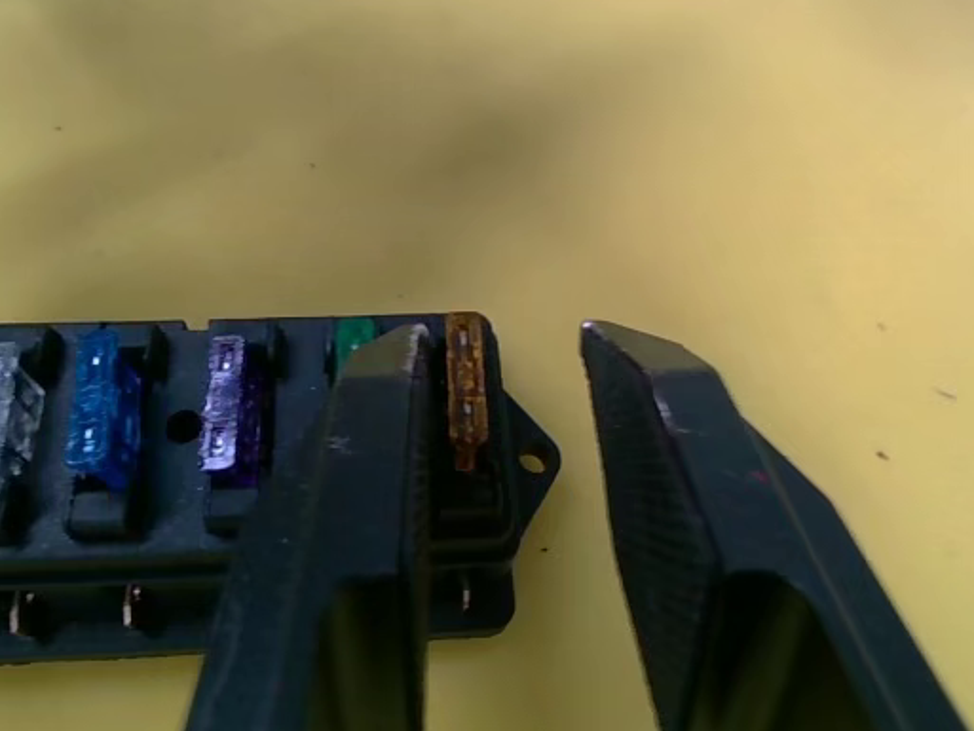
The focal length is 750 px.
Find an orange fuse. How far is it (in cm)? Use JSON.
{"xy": [466, 392], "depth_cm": 9.8}
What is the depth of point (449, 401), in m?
0.100
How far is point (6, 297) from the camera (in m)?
0.146
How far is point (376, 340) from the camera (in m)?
0.097
